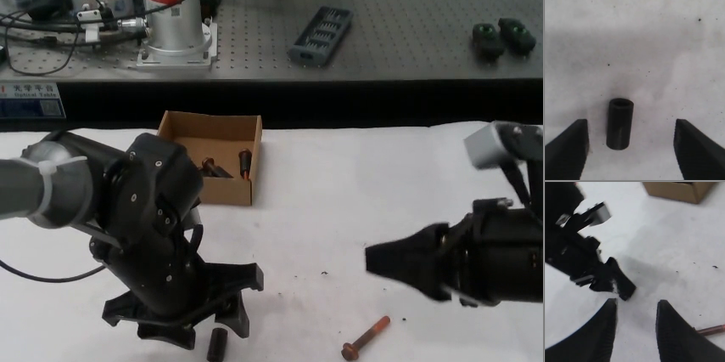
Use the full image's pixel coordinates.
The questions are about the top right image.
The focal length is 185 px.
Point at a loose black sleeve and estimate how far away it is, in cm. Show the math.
Pixel: (620, 124)
Edges: (616, 149), (621, 98)
Span in pixels = sqrt((621 - 616)^2 + (149 - 98)^2) = 51 px
Physical span: about 3.7 cm
Distance = focal length * physical span / span in pixels = 185 * 3.7 / 51 = 13.4 cm
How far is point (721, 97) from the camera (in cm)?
18.5
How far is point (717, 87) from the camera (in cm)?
17.9
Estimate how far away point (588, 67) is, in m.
0.124
